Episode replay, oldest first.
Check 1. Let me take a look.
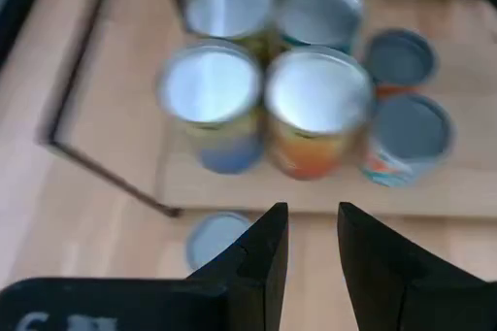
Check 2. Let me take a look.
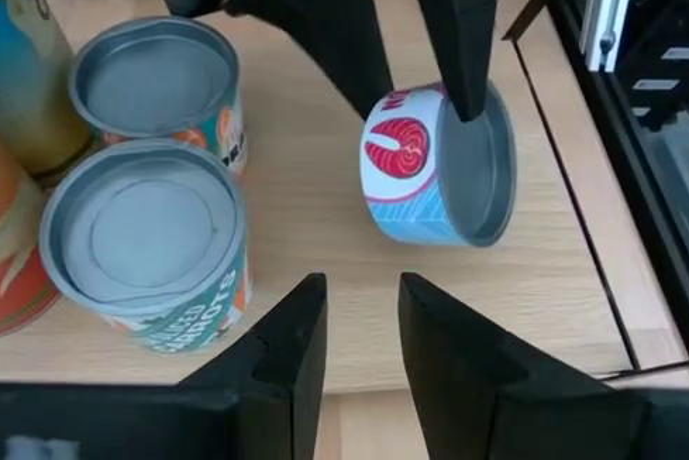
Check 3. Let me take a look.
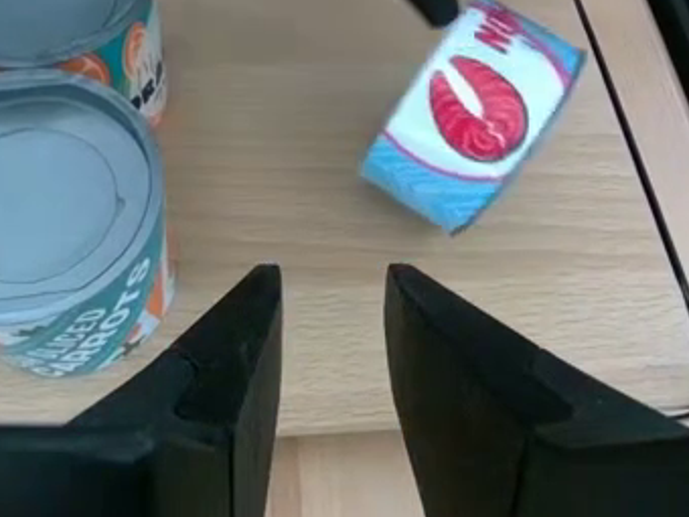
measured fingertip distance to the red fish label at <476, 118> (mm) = 76
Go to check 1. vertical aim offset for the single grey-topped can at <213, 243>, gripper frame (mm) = 115 down
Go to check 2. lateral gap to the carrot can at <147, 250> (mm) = 67 to the left
